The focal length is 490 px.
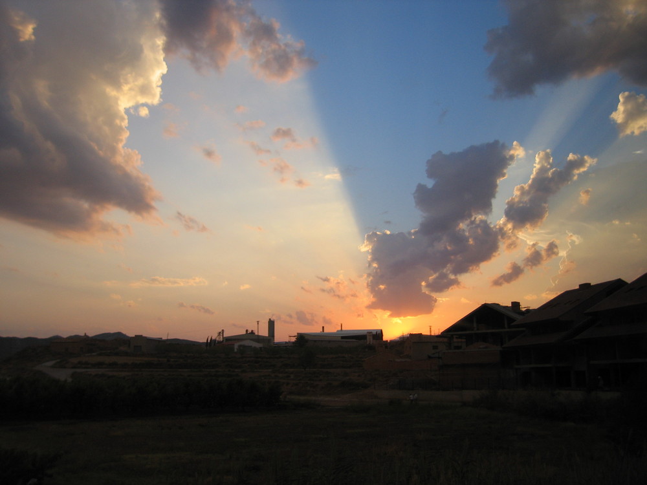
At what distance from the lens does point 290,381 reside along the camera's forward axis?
6288 centimetres

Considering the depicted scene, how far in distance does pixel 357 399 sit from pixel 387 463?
1393 inches

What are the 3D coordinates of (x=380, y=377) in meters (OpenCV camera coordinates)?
(6.79, 16.26, 59.03)

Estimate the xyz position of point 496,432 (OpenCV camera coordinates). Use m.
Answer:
(8.68, 9.52, 24.67)

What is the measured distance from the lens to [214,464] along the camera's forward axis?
1658cm

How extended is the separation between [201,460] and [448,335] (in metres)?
42.3

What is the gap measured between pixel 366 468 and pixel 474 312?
43.9 meters

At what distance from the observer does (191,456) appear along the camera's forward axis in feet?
61.7

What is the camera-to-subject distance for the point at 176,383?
40.8 metres

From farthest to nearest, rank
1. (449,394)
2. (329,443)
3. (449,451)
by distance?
(449,394) > (329,443) > (449,451)

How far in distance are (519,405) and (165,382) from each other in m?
28.1

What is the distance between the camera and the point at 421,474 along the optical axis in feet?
35.7

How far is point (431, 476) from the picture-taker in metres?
10.3

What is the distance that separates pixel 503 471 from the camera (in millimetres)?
9602

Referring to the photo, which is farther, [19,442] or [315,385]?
[315,385]

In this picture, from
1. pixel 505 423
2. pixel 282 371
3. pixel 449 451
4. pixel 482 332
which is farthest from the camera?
pixel 282 371

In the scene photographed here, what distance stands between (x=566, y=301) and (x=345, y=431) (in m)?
26.5

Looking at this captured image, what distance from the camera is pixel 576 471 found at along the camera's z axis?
9547 millimetres

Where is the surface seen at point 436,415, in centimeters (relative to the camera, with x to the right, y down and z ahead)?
(774, 1186, 3372)

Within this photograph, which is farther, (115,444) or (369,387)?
(369,387)

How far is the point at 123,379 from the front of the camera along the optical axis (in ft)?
148

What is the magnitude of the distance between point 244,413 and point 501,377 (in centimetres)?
2185
